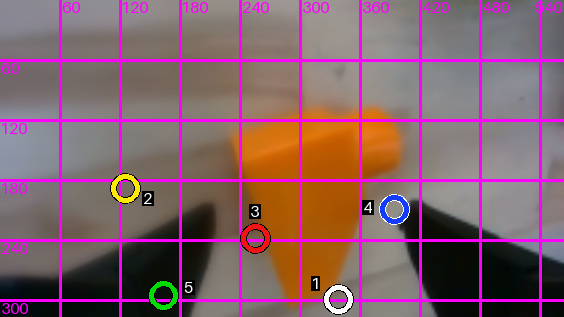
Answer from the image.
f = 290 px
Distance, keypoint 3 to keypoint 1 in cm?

around 6.3 cm

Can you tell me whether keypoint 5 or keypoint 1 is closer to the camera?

keypoint 5

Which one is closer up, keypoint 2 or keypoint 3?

keypoint 2

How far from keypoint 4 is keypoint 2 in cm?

around 12.1 cm

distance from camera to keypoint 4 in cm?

around 14.5 cm

